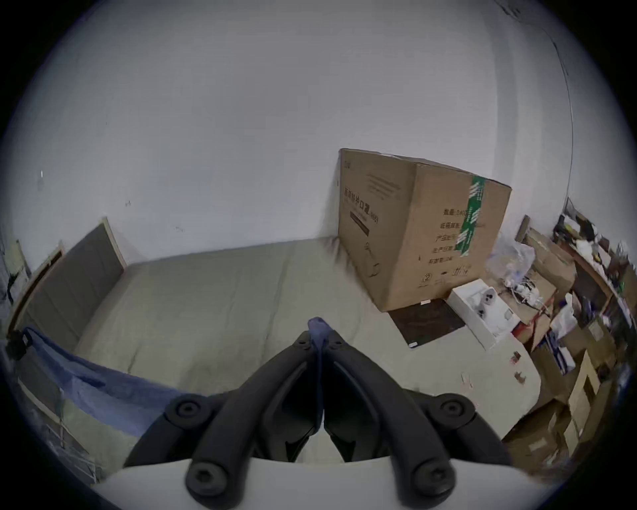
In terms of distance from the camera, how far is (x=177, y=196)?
782 mm

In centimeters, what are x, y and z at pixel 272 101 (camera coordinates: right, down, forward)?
(-20.8, -70.1, 65.6)

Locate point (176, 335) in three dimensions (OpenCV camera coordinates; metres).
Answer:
(-0.503, 0.281, 0.502)

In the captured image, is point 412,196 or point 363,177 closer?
point 412,196

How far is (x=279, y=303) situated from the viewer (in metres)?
0.656

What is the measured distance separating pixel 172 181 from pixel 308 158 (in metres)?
0.719

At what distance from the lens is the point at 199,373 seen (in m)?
0.407

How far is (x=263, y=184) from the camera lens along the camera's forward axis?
0.868 meters

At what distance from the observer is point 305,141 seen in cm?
79.8

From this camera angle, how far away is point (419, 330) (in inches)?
21.16

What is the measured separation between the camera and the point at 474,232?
1.635 ft

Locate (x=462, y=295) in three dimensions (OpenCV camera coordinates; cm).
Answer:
(55.7, 15.3, 58.0)

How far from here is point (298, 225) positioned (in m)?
1.024

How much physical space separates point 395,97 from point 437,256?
33.53 inches

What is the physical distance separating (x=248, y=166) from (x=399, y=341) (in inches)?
37.70

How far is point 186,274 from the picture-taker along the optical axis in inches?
31.18

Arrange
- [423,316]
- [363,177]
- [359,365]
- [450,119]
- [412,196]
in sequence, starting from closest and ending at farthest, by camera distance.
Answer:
1. [359,365]
2. [412,196]
3. [423,316]
4. [363,177]
5. [450,119]

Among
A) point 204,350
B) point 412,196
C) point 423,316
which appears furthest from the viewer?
point 423,316

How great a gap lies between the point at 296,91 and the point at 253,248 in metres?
0.829

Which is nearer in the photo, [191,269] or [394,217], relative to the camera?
[394,217]

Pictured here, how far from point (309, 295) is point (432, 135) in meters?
1.124

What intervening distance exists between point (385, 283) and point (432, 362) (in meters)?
0.296
